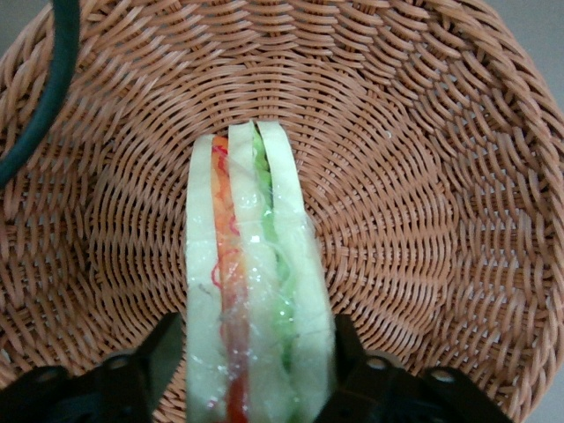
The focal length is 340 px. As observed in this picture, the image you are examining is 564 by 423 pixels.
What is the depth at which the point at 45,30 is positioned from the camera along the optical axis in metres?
0.146

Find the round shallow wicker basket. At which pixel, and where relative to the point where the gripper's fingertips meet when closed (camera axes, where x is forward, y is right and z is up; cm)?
(424, 176), offset (3.1, 9.2, 7.5)

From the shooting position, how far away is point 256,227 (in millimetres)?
145

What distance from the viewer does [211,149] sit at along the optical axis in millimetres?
165

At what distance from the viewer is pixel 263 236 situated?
0.470 feet

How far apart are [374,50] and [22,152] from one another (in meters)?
0.169

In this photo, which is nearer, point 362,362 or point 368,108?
point 362,362

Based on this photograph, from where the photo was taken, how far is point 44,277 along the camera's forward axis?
0.183 metres

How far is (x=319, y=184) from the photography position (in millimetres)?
196

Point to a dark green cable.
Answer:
(48, 98)

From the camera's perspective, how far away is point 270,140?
165 millimetres

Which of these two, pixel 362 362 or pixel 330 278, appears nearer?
pixel 362 362

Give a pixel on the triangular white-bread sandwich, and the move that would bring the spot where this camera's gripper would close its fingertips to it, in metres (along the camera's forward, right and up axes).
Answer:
(255, 292), offset (-0.027, 0.000, 0.022)

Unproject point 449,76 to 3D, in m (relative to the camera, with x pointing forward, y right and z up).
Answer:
(0.165, 0.080, 0.068)

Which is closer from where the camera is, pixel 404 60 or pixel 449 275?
pixel 404 60

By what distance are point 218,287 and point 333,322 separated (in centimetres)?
4.9

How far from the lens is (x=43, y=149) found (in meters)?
0.170

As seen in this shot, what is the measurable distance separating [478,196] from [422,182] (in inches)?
1.17

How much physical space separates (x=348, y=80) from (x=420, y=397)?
0.155m

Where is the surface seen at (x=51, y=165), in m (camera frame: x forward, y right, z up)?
(0.176, -0.121, 0.026)
